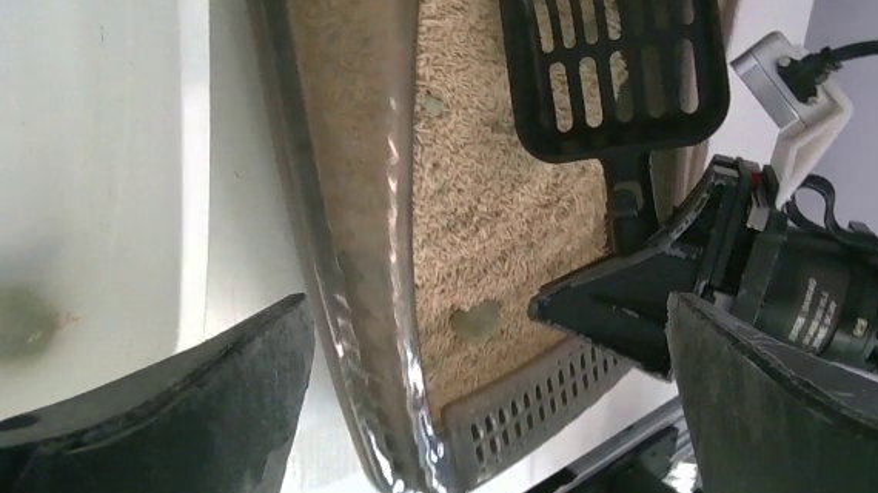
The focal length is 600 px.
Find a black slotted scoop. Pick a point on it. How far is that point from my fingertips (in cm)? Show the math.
Where the fingertips would meet: at (488, 308), depth ≈ 14.9 cm
Black slotted scoop: at (613, 48), depth ≈ 27.6 cm
Forward = object depth - fingertip depth = 27.6 - 14.9 = 12.7 cm
Right of the fingertips ≈ 5.6 cm
Down from the fingertips ≈ -10.4 cm
Total distance = √(forward² + right² + down²) = √(12.7² + 5.6² + (-10.4)²) = 17.3 cm
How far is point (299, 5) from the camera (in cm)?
20.5
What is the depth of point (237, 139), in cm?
26.4
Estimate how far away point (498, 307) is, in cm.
37.9
